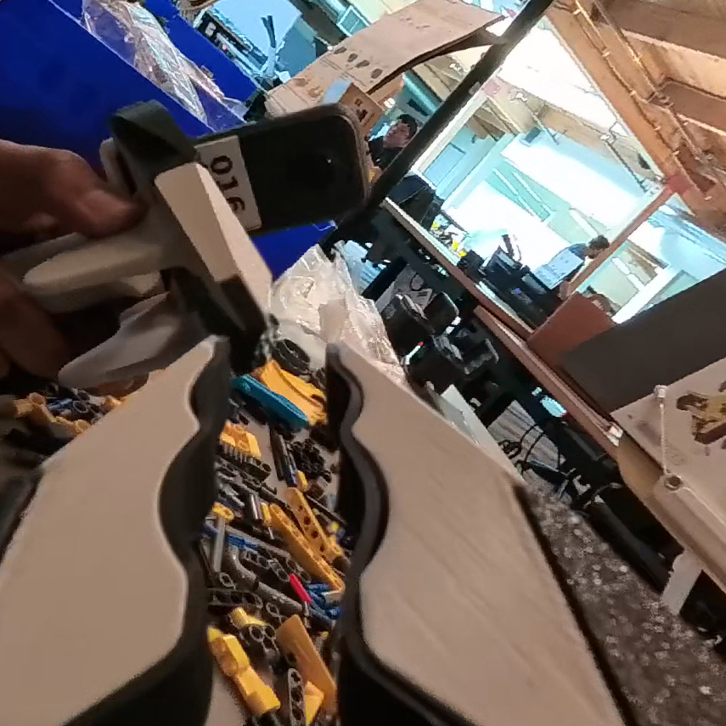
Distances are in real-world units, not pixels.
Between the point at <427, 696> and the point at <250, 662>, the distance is 21 cm.
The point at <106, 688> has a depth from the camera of 6 cm.
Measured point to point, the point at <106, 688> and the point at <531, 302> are 359 cm apart.
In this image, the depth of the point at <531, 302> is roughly 355 cm.
